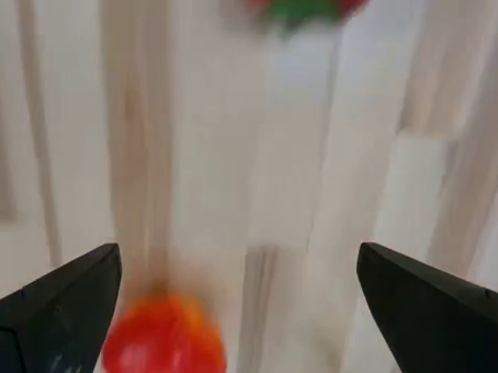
Is the red tomato located at (x=165, y=360) right of the gripper or left of it? With respect to the fingers, the red tomato located at (x=165, y=360) is located on the left.
Still short of the red tomato located at (x=165, y=360) after the jaws advance 2.6 cm straight ahead? True or false? True.
